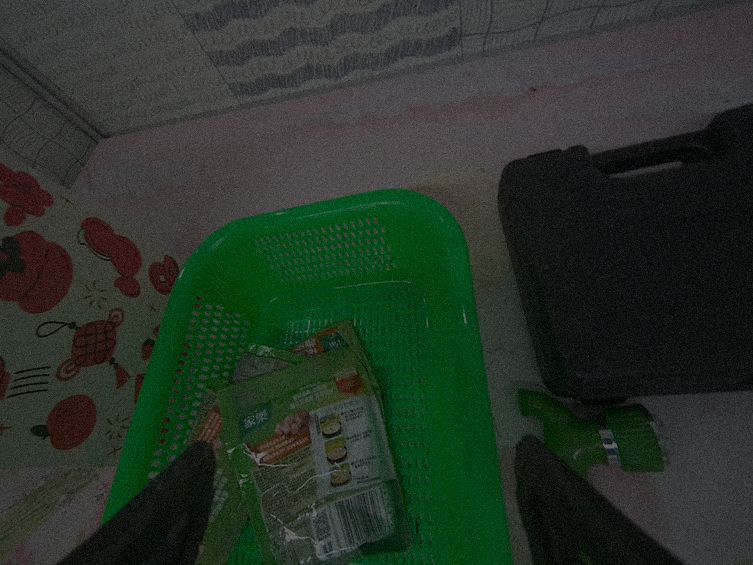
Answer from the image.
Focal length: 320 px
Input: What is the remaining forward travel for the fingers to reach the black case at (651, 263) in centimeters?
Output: 13.8
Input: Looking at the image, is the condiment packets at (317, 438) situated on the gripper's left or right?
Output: left
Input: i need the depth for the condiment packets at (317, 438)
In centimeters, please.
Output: 26.0
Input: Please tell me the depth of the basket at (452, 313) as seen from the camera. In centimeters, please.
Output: 22.4
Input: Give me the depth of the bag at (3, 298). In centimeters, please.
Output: 21.1
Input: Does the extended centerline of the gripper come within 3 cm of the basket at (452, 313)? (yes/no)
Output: no
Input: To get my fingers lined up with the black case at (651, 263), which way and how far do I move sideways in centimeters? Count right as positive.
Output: 19.8
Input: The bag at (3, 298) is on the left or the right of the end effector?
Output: left
